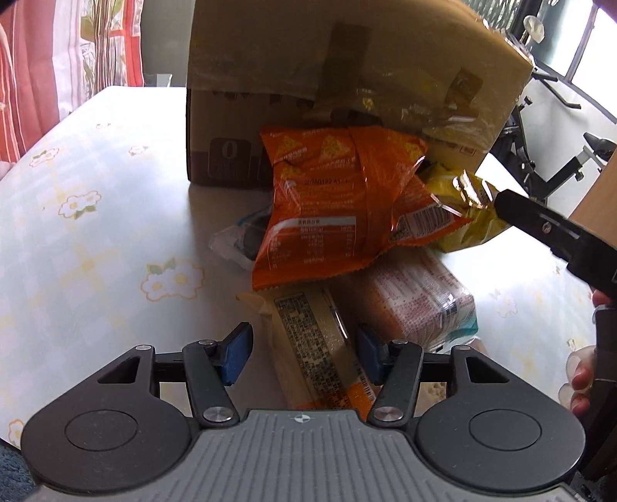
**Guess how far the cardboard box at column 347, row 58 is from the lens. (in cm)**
Around 17.1 cm.

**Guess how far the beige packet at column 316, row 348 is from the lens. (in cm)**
I'd estimate 14.2 cm.

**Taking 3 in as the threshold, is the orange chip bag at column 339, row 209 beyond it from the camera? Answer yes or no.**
Yes.

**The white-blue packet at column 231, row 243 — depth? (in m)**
Around 0.204 m.

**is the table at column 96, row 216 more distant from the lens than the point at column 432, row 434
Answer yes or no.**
Yes.

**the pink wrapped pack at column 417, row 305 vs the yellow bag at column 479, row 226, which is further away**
The yellow bag is the more distant one.

